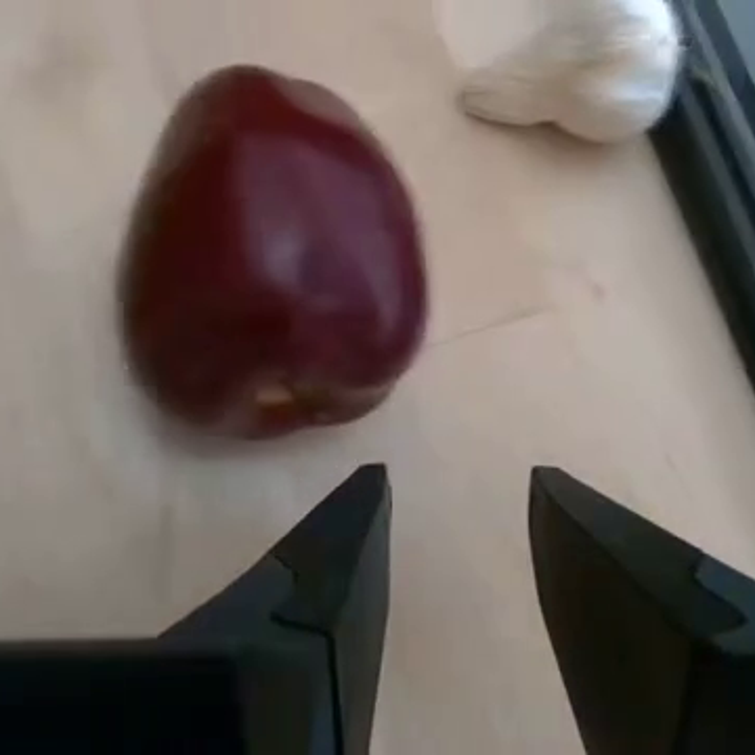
How far are the pincers' tips from the dark red apple?
about 0.056 metres

